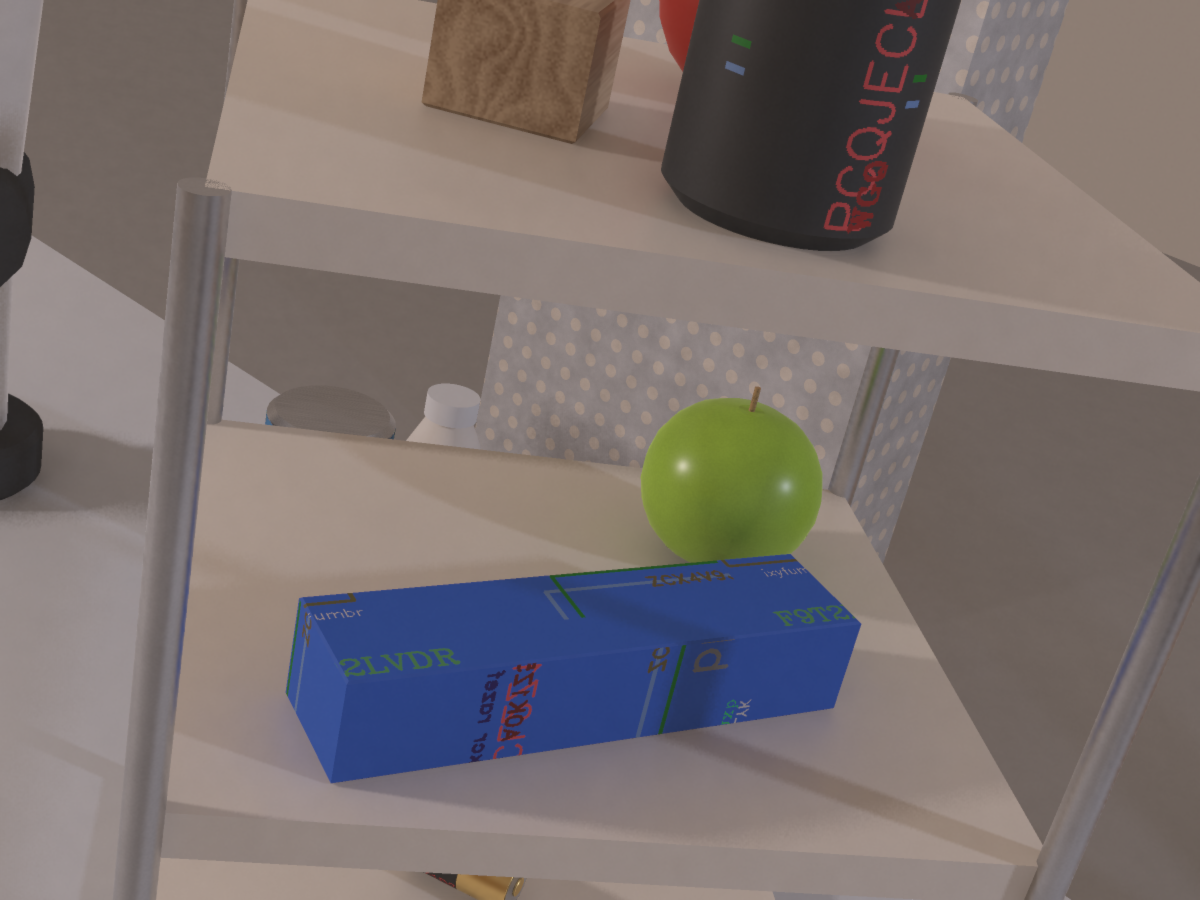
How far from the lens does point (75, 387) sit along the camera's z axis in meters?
1.108

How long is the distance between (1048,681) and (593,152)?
2.215 m

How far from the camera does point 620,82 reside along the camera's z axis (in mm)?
550

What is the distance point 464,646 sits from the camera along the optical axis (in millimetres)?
490

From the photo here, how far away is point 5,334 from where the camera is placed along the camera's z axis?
0.937 m

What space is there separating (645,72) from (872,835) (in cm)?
27.7

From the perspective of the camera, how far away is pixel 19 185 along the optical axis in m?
0.890

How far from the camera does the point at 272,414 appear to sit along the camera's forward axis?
0.896 metres

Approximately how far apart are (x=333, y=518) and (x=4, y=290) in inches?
16.05

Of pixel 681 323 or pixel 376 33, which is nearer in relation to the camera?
pixel 376 33

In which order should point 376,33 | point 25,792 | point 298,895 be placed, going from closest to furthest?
point 376,33 → point 298,895 → point 25,792

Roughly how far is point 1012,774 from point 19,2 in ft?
5.967

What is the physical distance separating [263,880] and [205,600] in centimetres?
20.3

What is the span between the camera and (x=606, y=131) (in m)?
0.488

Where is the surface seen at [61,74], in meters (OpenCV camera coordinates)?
(-1.466, -1.022, 4.306)

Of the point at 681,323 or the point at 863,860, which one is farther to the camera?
the point at 681,323

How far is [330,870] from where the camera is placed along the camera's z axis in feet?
2.337

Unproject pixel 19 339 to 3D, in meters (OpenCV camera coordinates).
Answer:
(-0.424, -0.081, 1.156)

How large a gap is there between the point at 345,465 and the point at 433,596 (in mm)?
160

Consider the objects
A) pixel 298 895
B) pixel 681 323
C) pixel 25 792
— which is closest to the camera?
pixel 298 895

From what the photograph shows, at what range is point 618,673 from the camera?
1.675ft

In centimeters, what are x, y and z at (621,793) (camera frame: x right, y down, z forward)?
(0.7, 10.9, 50.3)

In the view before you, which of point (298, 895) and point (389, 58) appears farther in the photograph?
point (298, 895)
